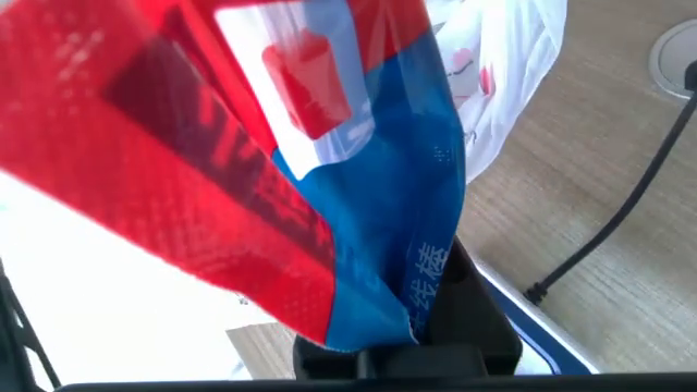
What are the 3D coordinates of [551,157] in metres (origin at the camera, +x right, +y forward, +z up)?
(0.141, 0.247, 0.024)

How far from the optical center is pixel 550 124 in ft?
0.830

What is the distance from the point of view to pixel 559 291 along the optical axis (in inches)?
8.71

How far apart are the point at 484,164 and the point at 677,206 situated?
0.113 m

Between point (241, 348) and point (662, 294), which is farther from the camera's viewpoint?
point (241, 348)

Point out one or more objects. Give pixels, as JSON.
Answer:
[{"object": "scanner cable", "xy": [619, 220]}, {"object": "packet", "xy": [326, 173]}]

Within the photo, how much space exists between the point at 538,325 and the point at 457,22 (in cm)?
22.0

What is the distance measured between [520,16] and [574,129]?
91 millimetres

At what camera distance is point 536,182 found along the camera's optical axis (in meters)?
0.246

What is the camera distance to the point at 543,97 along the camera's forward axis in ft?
0.853

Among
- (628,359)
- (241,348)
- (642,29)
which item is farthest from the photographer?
(241,348)

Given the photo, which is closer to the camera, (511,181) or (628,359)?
(628,359)

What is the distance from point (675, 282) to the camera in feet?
0.665

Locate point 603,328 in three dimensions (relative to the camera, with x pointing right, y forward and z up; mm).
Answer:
(150, 208, -80)

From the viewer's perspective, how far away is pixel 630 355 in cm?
20.1

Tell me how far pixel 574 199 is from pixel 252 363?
272 mm

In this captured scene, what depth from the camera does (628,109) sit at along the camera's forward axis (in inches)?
9.30

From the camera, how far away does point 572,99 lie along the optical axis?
252mm
